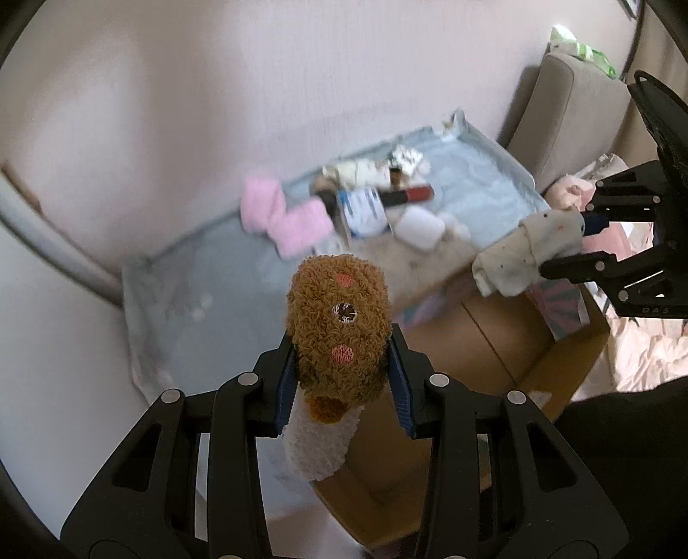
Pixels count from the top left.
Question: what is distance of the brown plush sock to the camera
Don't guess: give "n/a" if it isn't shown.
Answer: ~10.4 centimeters

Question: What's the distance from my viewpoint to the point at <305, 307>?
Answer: ~10.8 centimeters

